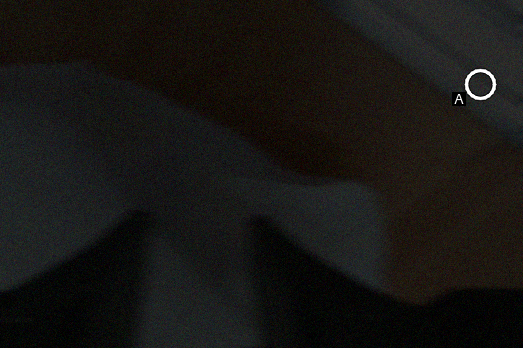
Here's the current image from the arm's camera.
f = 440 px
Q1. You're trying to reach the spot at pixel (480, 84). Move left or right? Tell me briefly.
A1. From the hand's current position, the spot at pixel (480, 84) is to the right.

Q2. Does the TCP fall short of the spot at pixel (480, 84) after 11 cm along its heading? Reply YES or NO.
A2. NO.

